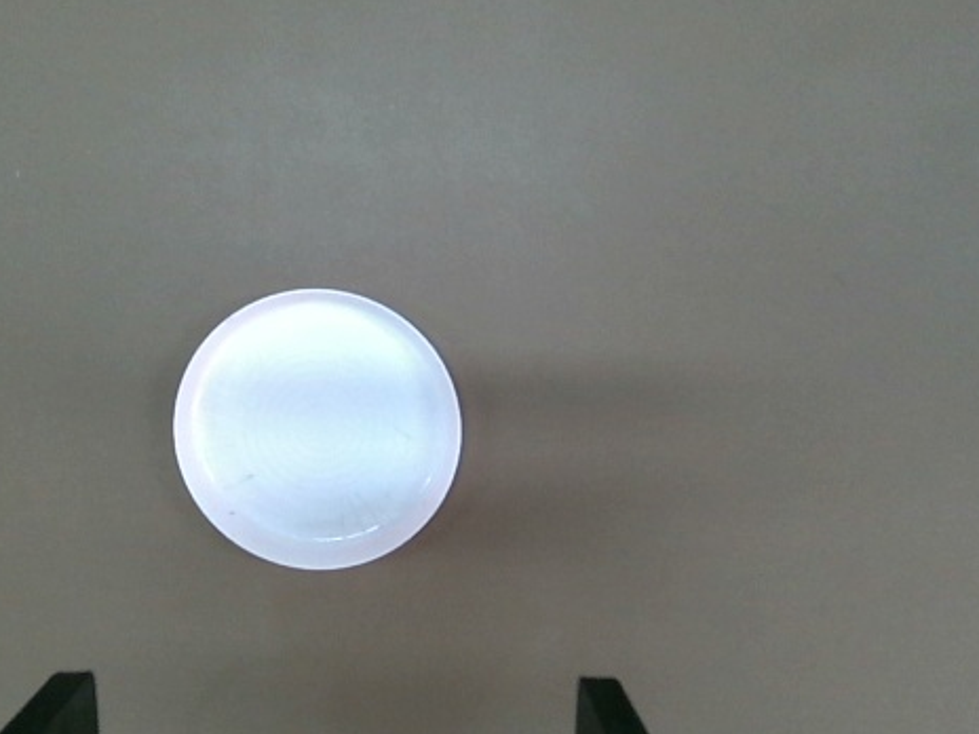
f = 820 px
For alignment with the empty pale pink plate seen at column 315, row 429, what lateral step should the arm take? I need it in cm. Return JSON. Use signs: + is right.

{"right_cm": -4.1}

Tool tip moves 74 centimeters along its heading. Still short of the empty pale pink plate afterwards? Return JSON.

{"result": false}

